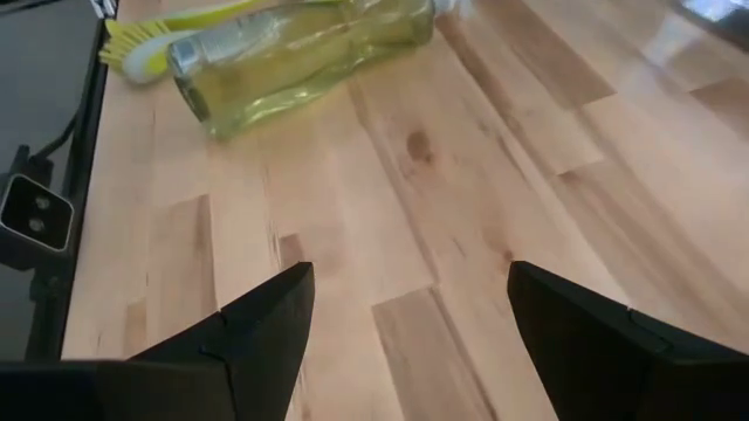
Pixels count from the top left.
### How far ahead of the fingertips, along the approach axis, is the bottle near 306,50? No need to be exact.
22 centimetres

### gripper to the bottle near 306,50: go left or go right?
left

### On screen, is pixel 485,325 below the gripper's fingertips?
yes

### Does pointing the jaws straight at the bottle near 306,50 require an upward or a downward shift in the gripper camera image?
up

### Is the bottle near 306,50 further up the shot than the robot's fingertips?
yes

